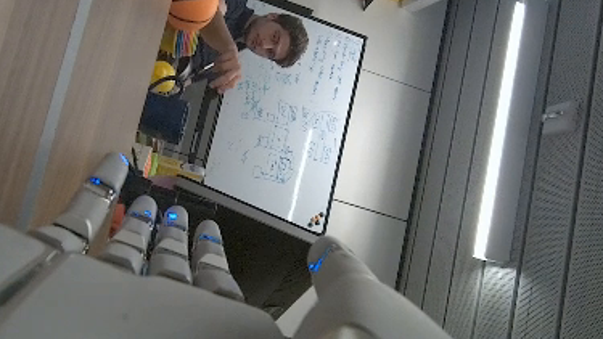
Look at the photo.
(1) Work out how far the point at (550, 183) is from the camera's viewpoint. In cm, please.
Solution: 174.2 centimeters.
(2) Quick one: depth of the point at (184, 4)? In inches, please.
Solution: 23.3 inches, roughly.
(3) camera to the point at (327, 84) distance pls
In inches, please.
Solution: Close to 83.4 inches.
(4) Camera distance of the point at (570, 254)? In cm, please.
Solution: About 158.9 centimeters.
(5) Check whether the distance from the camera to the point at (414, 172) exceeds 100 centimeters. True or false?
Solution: True
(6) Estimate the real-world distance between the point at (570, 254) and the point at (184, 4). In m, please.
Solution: approx 1.692 meters
